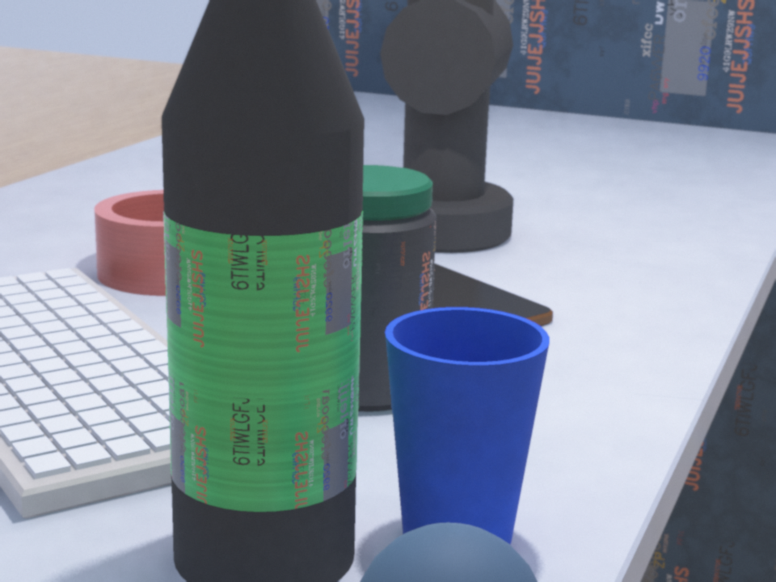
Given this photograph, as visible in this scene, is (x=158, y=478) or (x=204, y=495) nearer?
(x=204, y=495)

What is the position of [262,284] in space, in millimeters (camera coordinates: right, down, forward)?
(-45, -2, 467)

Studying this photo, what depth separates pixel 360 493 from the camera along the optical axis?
59.9 centimetres

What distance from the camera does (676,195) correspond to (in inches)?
45.77

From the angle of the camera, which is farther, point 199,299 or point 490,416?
point 490,416

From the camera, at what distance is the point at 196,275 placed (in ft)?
1.552

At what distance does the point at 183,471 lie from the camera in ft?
1.660

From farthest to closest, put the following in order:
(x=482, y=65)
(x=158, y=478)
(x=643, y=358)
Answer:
1. (x=482, y=65)
2. (x=643, y=358)
3. (x=158, y=478)

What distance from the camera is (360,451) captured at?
641 millimetres

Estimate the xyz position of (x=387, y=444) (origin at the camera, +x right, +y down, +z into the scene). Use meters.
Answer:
(0.000, 0.077, 0.650)

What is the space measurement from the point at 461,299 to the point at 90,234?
318mm

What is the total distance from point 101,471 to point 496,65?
48.1 cm

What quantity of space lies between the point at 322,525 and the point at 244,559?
3.3cm

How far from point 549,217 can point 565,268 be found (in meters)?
0.142

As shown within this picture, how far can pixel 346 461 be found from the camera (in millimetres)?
513

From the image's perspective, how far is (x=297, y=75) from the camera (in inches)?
17.94

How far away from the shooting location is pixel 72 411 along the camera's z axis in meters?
0.642
